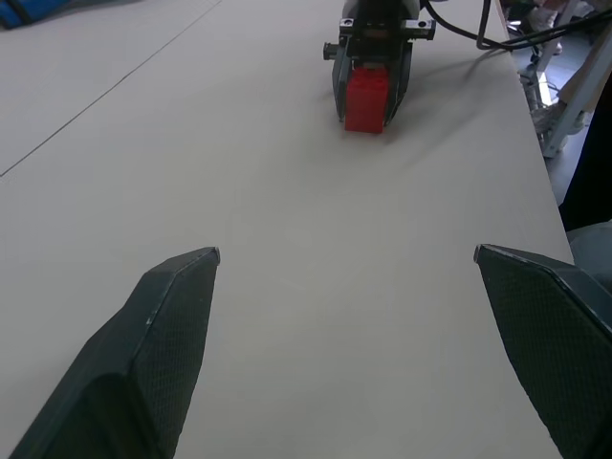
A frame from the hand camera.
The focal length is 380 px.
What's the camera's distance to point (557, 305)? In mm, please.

69

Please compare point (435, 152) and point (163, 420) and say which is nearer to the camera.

point (163, 420)

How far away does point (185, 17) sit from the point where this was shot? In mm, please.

522

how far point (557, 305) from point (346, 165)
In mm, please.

214

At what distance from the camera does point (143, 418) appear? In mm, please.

59

